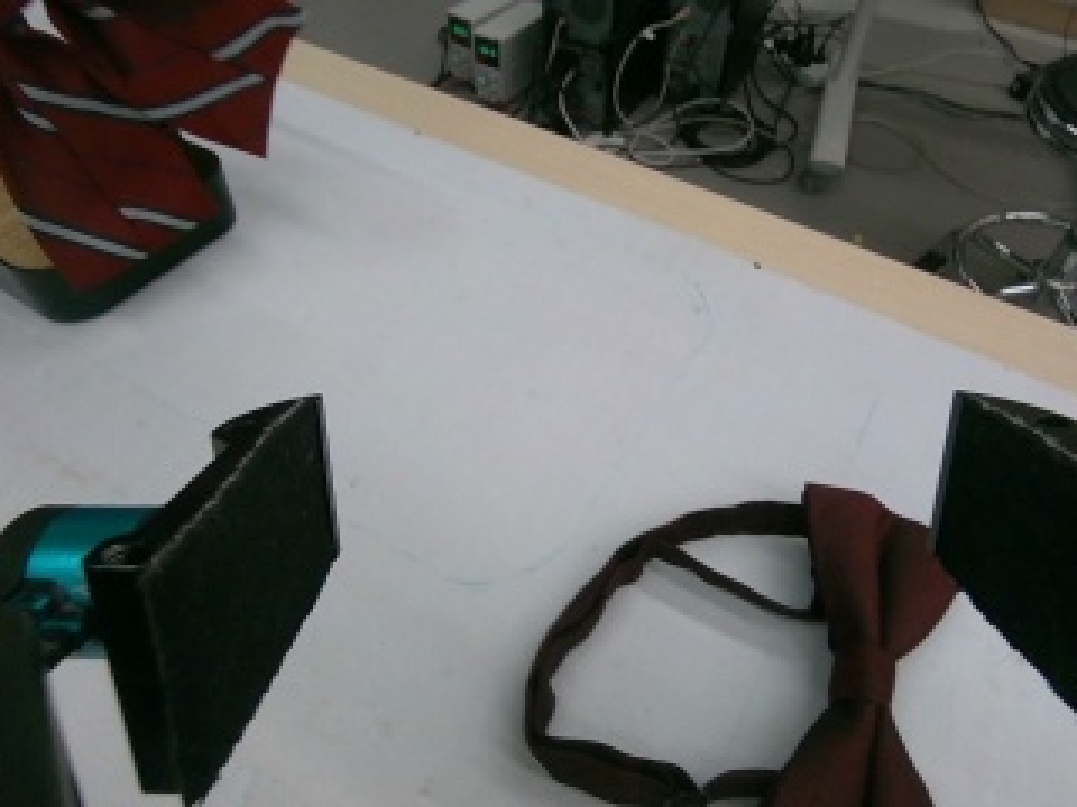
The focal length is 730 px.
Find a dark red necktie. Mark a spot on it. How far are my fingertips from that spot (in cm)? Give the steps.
Where the fingertips would meet: at (613, 458), depth ≈ 11.2 cm
Dark red necktie: at (883, 583), depth ≈ 21.7 cm
Forward = object depth - fingertip depth = 21.7 - 11.2 = 10.5 cm
Right of the fingertips ≈ 8.9 cm
Down from the fingertips ≈ 4.5 cm
Straight-line distance = sqrt(forward^2 + right^2 + down^2) = sqrt(10.5^2 + 8.9^2 + 4.5^2) = 14.5 cm
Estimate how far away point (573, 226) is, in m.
0.354
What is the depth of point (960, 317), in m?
0.343
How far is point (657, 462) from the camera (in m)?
0.268
